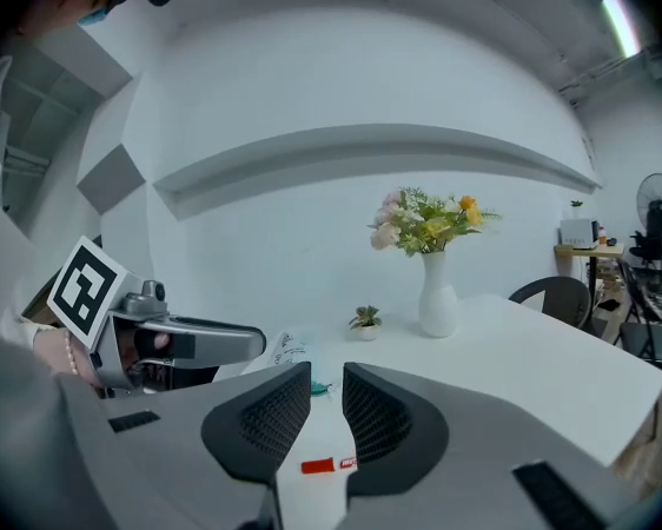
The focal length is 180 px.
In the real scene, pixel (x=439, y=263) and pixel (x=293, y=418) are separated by 0.401 m, point to point.
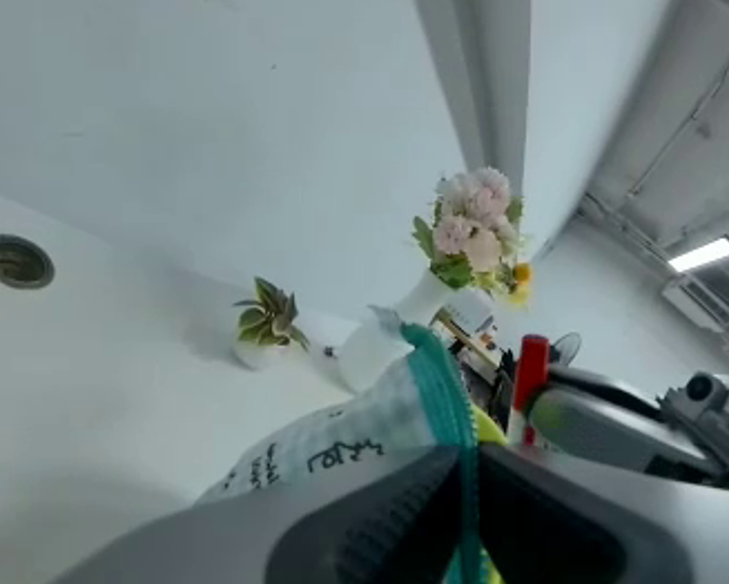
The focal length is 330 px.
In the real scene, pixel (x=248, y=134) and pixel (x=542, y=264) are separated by 4.904 m, point to point.
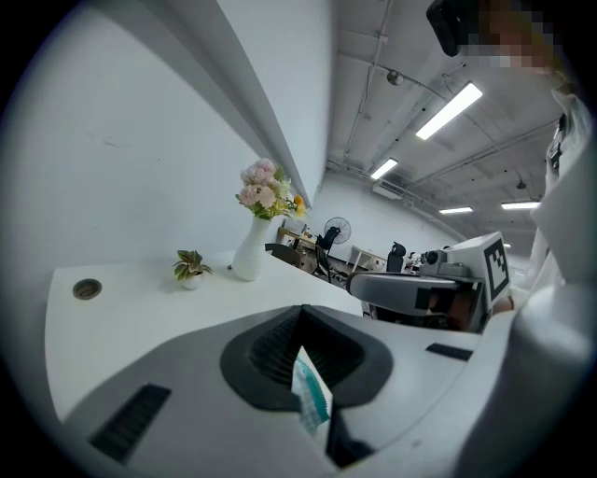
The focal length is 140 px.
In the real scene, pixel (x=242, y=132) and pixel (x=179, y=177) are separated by 0.443 m, point to point.
